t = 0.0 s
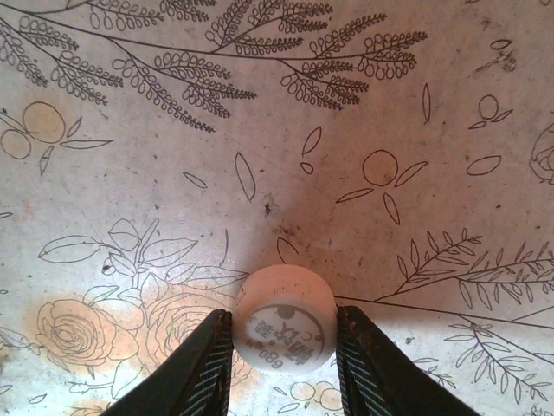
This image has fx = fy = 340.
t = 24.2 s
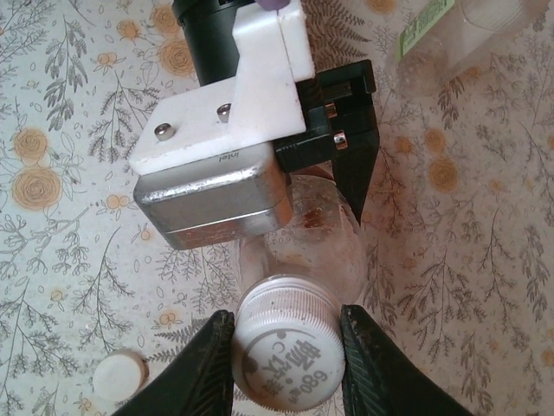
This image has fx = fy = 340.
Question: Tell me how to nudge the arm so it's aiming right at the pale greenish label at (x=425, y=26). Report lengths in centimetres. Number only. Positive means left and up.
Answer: -12.6, +8.4

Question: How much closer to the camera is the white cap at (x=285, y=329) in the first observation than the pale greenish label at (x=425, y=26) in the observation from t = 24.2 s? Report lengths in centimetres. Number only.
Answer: 20.6

